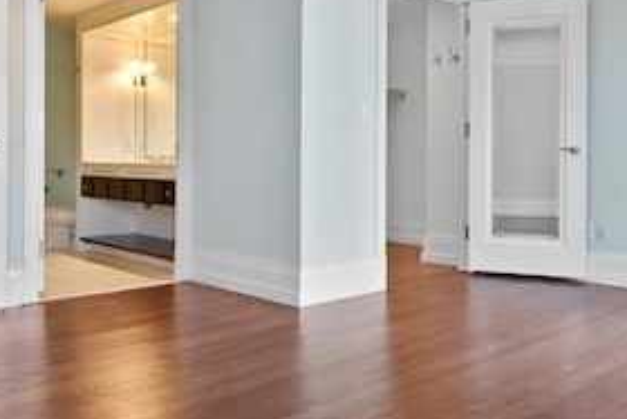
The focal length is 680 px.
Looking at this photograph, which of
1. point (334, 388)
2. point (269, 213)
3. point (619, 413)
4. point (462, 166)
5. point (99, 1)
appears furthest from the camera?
point (99, 1)

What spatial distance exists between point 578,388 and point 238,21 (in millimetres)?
3391

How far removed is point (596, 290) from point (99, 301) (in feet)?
10.6

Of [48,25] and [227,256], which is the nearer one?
[227,256]

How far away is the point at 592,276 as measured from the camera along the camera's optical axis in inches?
184

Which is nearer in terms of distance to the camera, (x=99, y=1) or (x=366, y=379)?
(x=366, y=379)

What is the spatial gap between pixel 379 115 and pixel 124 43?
13.5 feet

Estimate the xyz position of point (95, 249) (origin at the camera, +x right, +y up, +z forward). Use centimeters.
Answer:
(-203, -36, 722)

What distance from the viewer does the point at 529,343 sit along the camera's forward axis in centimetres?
322

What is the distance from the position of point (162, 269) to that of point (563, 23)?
12.3 ft

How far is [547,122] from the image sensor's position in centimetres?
490

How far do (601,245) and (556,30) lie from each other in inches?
64.5

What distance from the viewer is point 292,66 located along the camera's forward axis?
4303mm

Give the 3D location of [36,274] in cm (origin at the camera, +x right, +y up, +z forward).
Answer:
(-168, -39, 478)

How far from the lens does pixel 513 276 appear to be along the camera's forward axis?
5031mm

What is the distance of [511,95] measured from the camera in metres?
5.06

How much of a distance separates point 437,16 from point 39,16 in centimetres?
329

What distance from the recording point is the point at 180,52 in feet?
17.4

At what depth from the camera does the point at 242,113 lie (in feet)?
15.8

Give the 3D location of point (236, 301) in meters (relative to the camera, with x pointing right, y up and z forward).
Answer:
(-0.45, -0.57, 4.56)

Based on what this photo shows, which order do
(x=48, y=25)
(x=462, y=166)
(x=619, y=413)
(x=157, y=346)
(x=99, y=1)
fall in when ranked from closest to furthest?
(x=619, y=413) → (x=157, y=346) → (x=462, y=166) → (x=99, y=1) → (x=48, y=25)

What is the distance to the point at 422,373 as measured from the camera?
2.87 meters

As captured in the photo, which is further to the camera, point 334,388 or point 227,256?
point 227,256
